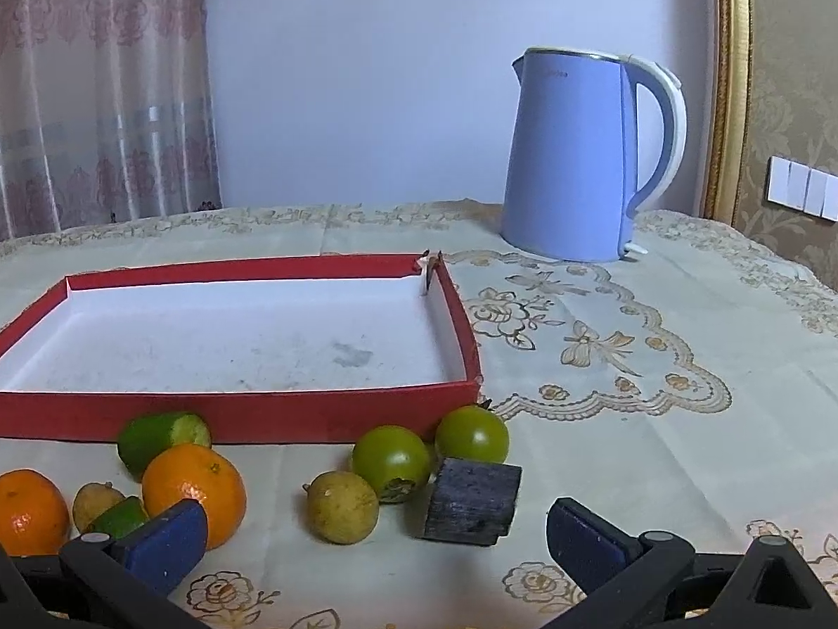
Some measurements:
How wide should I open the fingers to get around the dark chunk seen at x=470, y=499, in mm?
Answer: Close to 32 millimetres.
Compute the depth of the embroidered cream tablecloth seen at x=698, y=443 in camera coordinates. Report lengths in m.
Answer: Roughly 0.255 metres.
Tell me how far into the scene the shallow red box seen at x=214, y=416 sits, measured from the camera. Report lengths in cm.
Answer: It's 24.3 centimetres away.
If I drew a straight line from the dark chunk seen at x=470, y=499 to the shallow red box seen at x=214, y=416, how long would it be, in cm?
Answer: Around 12.7 centimetres.
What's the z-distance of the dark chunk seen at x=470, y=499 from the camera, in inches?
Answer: Somewhere near 7.5 inches.
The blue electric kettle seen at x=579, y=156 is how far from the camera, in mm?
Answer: The blue electric kettle seen at x=579, y=156 sits about 472 millimetres away.
